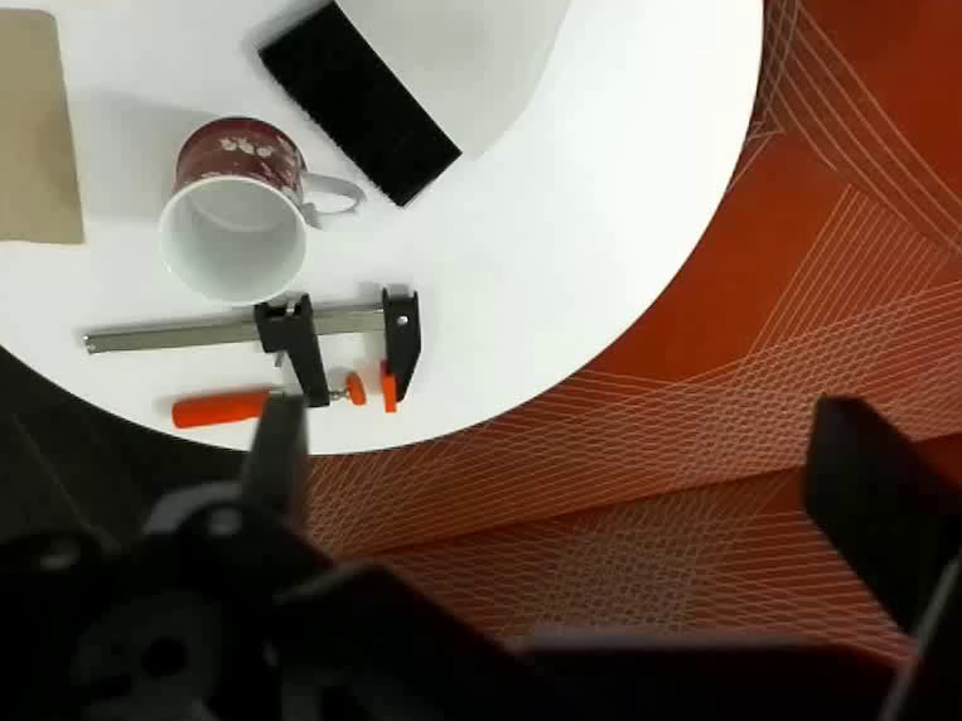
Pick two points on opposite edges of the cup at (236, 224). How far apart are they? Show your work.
Actual span ≈ 11.9 cm
Edge pixels: (191, 288), (294, 144)
Apparent span = √((294 - 191)² + (288 - 144)²) = 177 px
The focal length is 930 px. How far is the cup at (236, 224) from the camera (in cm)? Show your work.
Depth = focal length × actual span / apparent span = 930 × 11.9 / 177 = 62.5 cm
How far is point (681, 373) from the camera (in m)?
1.12
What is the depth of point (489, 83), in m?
0.59
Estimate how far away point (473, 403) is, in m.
0.78
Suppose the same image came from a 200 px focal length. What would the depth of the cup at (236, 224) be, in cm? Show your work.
Depth = focal length × actual span / apparent span = 200 × 11.9 / 177 = 13.4 cm
